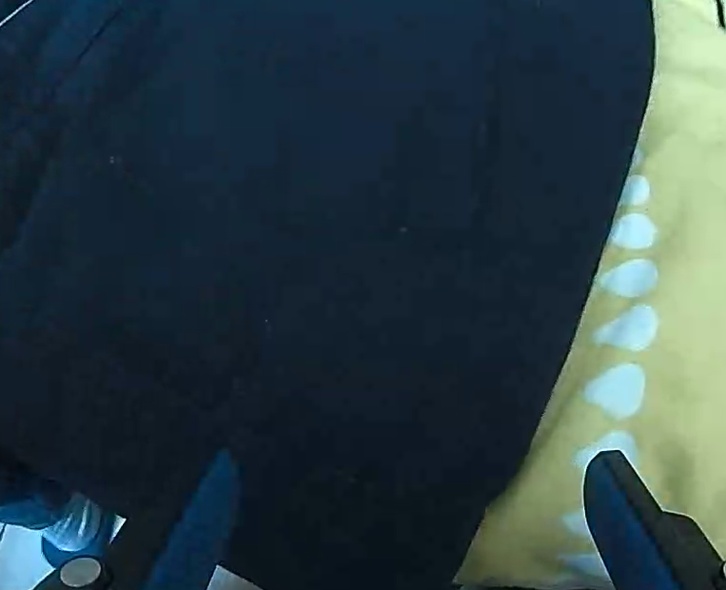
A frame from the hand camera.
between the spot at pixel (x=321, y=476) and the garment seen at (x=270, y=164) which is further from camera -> The garment seen at (x=270, y=164) is farther.
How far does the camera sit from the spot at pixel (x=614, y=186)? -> The camera is 17.6 centimetres from the spot at pixel (x=614, y=186).
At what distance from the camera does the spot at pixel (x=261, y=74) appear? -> It's about 20.9 centimetres away.
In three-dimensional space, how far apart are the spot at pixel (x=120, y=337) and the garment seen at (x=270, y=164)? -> I get 7.3 centimetres.
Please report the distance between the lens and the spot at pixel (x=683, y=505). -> The camera is 12.6 centimetres from the spot at pixel (x=683, y=505).
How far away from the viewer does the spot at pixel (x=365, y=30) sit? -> Estimated at 22.1 centimetres.
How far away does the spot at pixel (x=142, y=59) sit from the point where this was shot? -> Its depth is about 22.0 centimetres.
